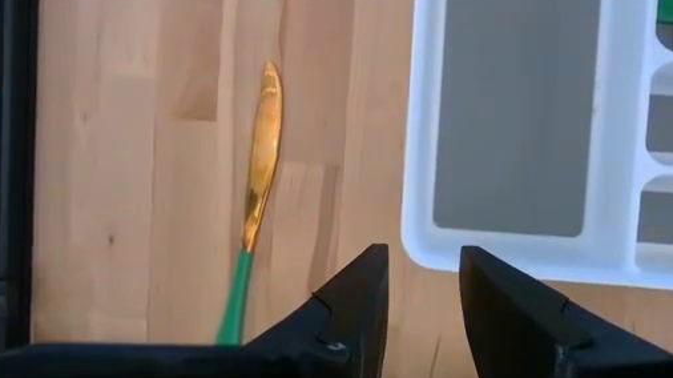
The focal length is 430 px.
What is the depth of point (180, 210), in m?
0.311
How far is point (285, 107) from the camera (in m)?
0.297
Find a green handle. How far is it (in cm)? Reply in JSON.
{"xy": [229, 329], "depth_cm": 30.9}
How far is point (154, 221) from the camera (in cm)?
31.4
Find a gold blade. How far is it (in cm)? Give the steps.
Location: (270, 103)
Edges: (252, 250), (275, 69)
Apparent size = sqrt((275 - 252)**2 + (250 - 69)**2) = 182 px
Physical size ~ 12.7 cm
Depth = focal length * physical size / apparent size = 430 * 12.7 / 182 = 30.0 cm
